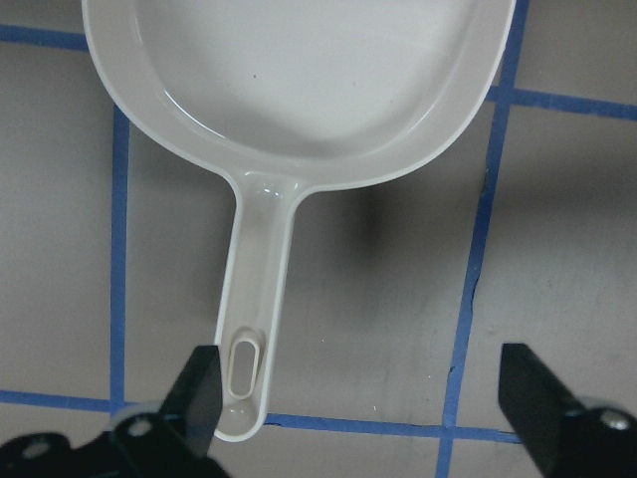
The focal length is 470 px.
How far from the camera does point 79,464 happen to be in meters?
0.088

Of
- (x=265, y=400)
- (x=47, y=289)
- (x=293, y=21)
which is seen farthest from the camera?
(x=47, y=289)

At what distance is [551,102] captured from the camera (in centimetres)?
29.6

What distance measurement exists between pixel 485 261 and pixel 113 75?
0.251 metres

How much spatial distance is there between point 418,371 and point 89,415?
9.21 inches

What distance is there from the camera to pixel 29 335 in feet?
1.026

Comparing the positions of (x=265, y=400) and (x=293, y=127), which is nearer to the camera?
(x=265, y=400)

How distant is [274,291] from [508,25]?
18.5 cm

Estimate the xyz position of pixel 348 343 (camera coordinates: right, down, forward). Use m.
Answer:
(0.015, 0.073, 0.323)

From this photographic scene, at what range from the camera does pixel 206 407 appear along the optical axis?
0.123m

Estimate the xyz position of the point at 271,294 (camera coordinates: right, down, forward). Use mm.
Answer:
(-28, 28, 232)

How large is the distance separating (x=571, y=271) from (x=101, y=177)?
31.7 centimetres

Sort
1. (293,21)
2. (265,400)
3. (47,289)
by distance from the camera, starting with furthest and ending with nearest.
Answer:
1. (47,289)
2. (293,21)
3. (265,400)

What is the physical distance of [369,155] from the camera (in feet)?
0.965

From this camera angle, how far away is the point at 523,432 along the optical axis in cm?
12.7

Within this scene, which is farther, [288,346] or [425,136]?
[288,346]

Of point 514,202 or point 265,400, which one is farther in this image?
point 514,202

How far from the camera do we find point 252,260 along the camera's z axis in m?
0.237

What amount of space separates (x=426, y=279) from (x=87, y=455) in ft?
0.832

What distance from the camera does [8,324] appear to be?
1.020 ft

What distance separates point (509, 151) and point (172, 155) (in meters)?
0.215

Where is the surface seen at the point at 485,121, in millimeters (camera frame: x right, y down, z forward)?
(101, -74, 297)

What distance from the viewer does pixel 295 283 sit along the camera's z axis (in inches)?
12.31
